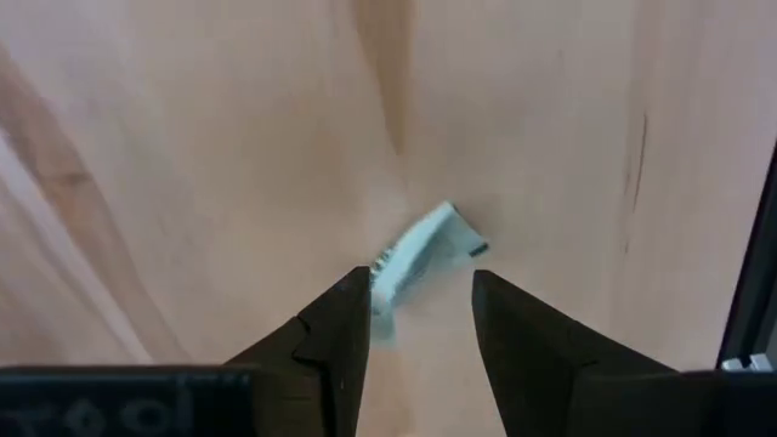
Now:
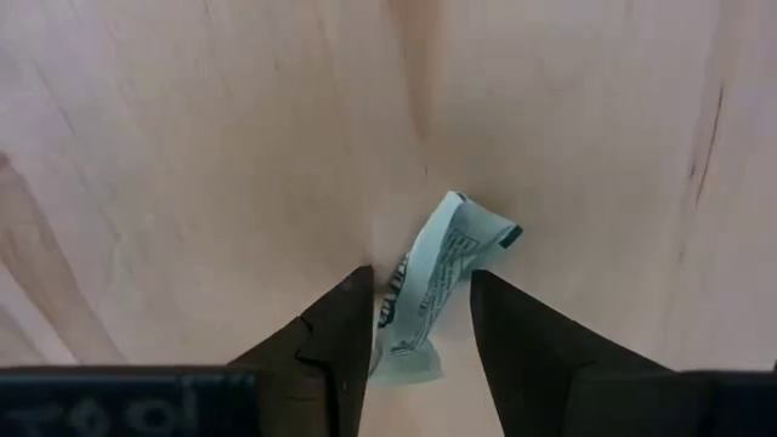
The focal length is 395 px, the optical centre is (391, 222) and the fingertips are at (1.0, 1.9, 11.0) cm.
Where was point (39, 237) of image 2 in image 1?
[108, 233]
